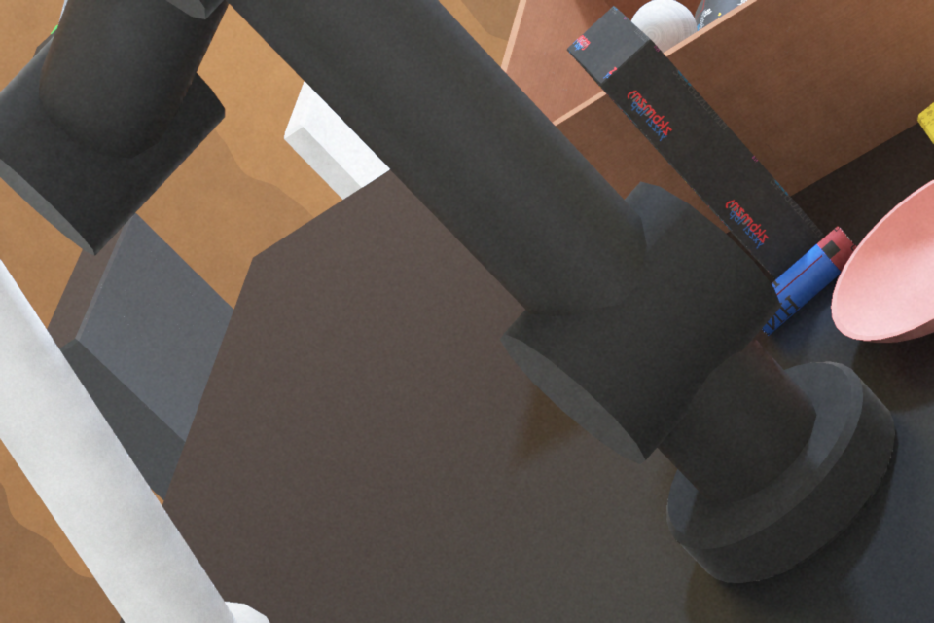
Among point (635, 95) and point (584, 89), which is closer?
point (635, 95)

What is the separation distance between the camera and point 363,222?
7.156ft

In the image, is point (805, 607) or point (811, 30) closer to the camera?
point (805, 607)

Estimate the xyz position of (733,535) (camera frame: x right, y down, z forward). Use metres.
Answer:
(0.132, 0.111, 1.418)

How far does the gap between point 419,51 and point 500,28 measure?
2.958m

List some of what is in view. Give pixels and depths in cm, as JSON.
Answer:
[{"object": "battery", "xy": [809, 275], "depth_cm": 159.6}]

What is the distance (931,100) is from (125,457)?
1.753 feet

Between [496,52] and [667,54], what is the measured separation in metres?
2.609

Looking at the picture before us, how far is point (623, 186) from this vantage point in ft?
5.686

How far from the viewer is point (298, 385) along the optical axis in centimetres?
203.9

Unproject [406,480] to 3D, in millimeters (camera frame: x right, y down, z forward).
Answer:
(-38, 106, 1805)

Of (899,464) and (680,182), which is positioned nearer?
(899,464)

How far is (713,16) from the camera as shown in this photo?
1.807 meters

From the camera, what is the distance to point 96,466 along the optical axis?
1411 millimetres

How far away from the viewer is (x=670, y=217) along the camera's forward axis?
54.65 inches

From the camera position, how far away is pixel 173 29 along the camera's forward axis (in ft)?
4.504

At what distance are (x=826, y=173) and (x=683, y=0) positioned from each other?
0.321m

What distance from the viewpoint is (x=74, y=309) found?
3.332 m
